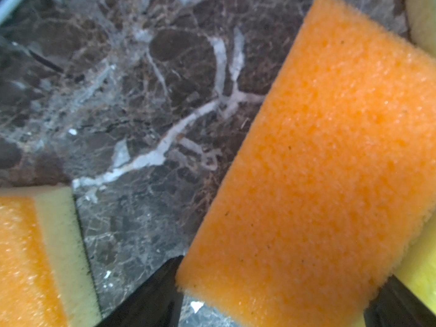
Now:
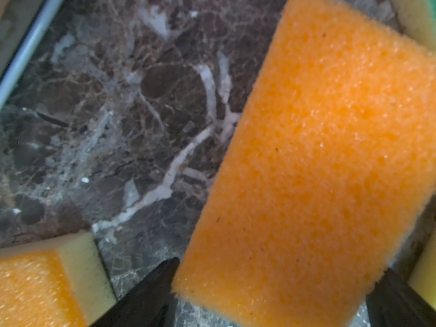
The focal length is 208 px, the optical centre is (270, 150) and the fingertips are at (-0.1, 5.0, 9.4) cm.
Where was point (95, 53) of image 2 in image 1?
[106, 1]
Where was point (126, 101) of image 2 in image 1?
[131, 58]
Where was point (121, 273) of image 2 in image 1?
[97, 234]
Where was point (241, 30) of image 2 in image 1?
[262, 11]
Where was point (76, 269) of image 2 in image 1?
[50, 222]
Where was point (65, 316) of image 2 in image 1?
[32, 267]
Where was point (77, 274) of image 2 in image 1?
[50, 227]
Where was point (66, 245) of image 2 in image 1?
[42, 195]
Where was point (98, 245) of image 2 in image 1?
[76, 202]
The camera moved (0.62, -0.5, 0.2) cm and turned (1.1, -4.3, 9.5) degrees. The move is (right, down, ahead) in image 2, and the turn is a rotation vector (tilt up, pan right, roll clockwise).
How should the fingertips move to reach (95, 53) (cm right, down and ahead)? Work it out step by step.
Match in image 1: (106, 1)
Lens distortion: small
Without the rotation = (106, 1) rotated by (-1.1, 4.3, -9.5) degrees = (112, 41)
Parallax in x = 112 − 95 = 17 px
Pixels from centre = 112 − 270 = -158 px
Depth = (focal length × move right − pixels from centre × move ahead) ÷ parallax = (208 × 0.62 − (-158) × 0.2) ÷ 17 = (128.96 − (-31.6)) ÷ 17 = 160.56 ÷ 17 = 9.4 cm
Right of the camera ≈ -7.9 cm
Down from the camera ≈ -4.2 cm
From the fingertips = (right, down, depth) − fingertips = (-7.9, -4.2, 9.4) − (-0.1, 5.0, 9.4) = (-7.8, -9.2, 0.0) cm
If I closed now, would that point be between the fingertips? no
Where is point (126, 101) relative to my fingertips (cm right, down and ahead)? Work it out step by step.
Match in image 1: (131, 58)
Lens distortion: small, but non-square pixels can throw off triangulation
Depth by eye ≈ 9.4 cm
Right of the camera = (x − centre x) × depth ÷ focal length = (126 − 270) × 9.4 ÷ 208 = -6.5 cm
Down from the camera = (y − centre y) × depth ÷ focal length = (101 − 150) × 9.4 ÷ 208 = -2.2 cm
From the fingertips = (right, down, depth) − fingertips = (-6.5, -2.2, 9.4) − (-0.1, 5.0, 9.4) = (-6.4, -7.2, 0.0) cm
If I closed now, would that point be between the fingertips? no
